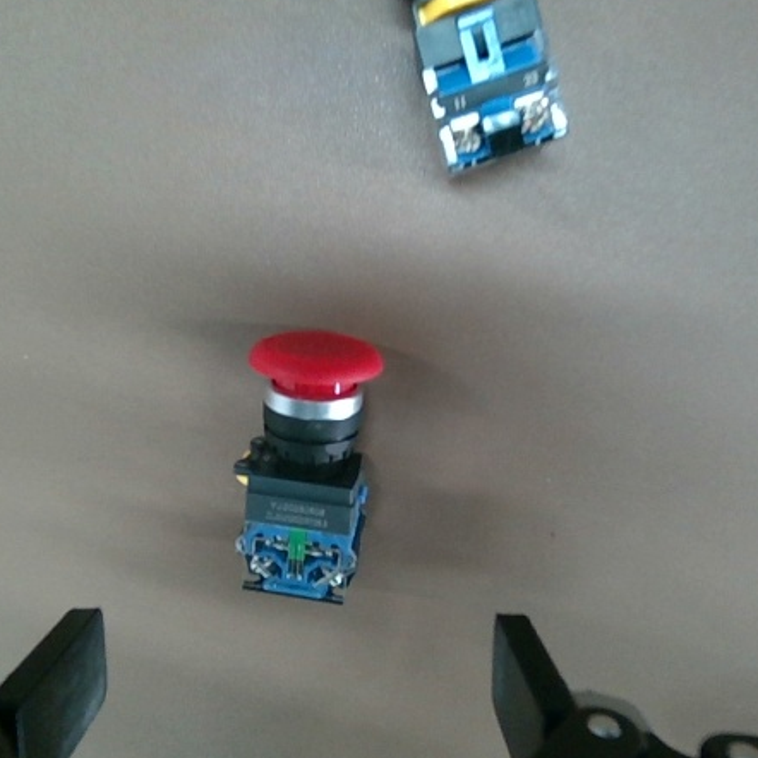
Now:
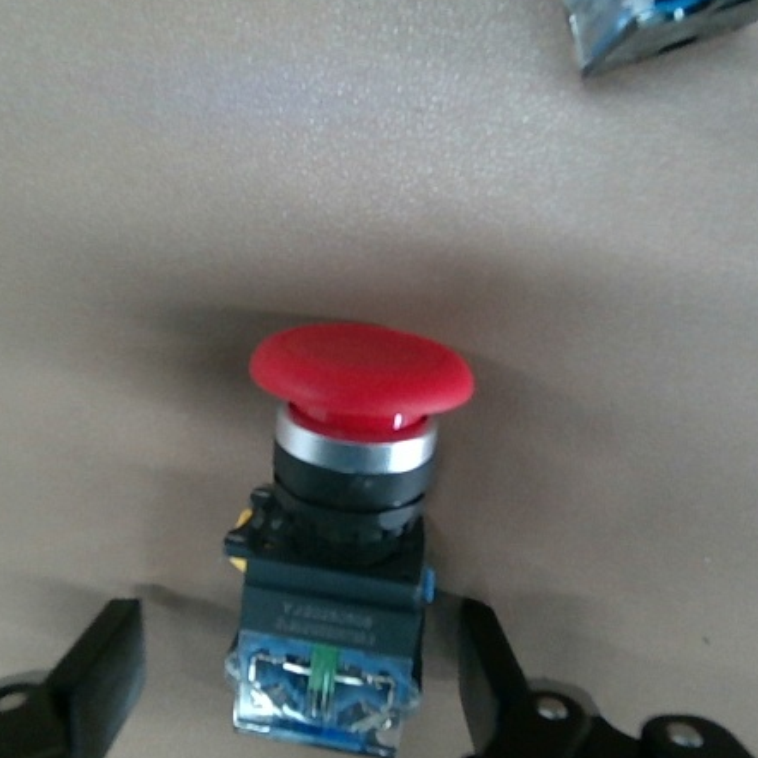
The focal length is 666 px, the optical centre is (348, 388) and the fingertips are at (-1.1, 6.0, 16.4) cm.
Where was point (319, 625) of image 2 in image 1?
[293, 516]
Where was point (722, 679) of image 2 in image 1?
[565, 559]
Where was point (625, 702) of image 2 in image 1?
[501, 573]
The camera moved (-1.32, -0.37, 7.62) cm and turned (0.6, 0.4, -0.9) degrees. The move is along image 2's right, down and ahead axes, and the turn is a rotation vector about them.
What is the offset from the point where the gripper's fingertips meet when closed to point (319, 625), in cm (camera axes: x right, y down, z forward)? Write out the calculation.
Match in image 1: (293, 516)
Lens distortion: small
Corrected for the turn = (293, 516) rotated by (-0.6, -0.4, 0.9) degrees = (286, 522)
Parallax in y = 522 - 625 = -103 px
Pixels from centre = 522 - 388 = 134 px
Depth = (focal length * move down - pixels from centre * move ahead) / parallax = (666 * (-0.37) - 134 * 7.62) / (-103) = (-246.42 - 1021.08) / (-103) = -1267.5 / (-103) = 12.3 cm
Right of the camera = (x - centre x) * depth / focal length = (319 - 348) * 12.3 / 666 = -0.5 cm
Down from the camera = (y - centre y) * depth / focal length = (625 - 388) * 12.3 / 666 = 4.4 cm
Offset = (right, down, depth) - fingertips = (-0.5, 4.4, 12.3) - (-1.1, 6.0, 16.4) = (0.6, -1.6, -4.1) cm
Would the fingertips close on that exact spot? no
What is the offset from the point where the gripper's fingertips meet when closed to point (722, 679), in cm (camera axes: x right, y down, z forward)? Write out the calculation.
Match in image 1: (565, 559)
Lens distortion: small
Corrected for the turn = (565, 559) rotated by (-0.6, -0.4, 0.9) degrees = (558, 569)
Parallax in x = 558 - 722 = -164 px
Pixels from centre = 558 - 348 = 210 px
Depth = (focal length * move right - pixels from centre * move ahead) / parallax = (666 * (-1.32) - 210 * 7.62) / (-164) = (-879.12 - 1600.2) / (-164) = -2479.32 / (-164) = 15.1 cm
Right of the camera: about 8.6 cm
Down from the camera: about 6.7 cm
Offset = (right, down, depth) - fingertips = (8.6, 6.7, 15.1) - (-1.1, 6.0, 16.4) = (9.7, 0.7, -1.3) cm
Would the fingertips close on that exact spot? no
